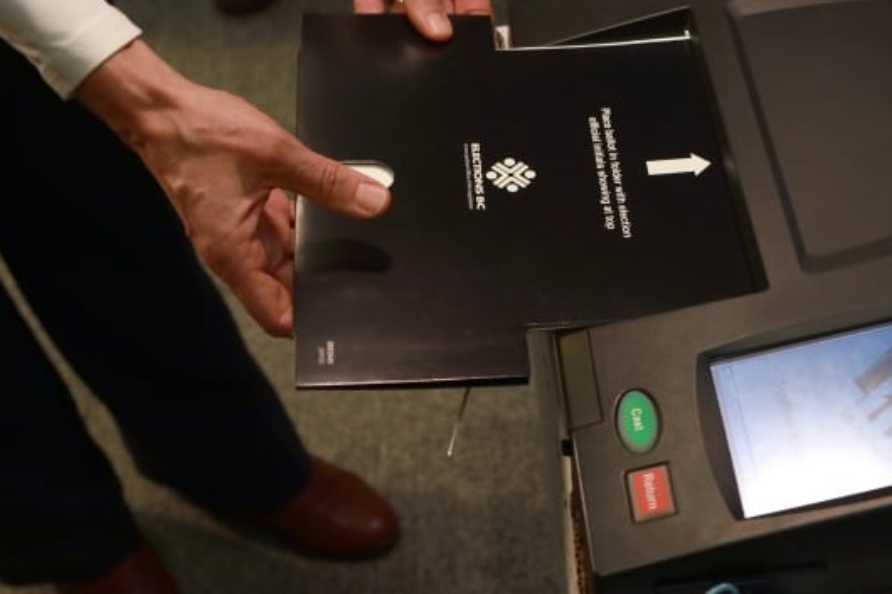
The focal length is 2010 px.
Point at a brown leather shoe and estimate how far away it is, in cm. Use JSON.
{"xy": [335, 517], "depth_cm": 216.6}
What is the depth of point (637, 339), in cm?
136.1
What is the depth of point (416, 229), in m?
1.42
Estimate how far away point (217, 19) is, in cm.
276.4
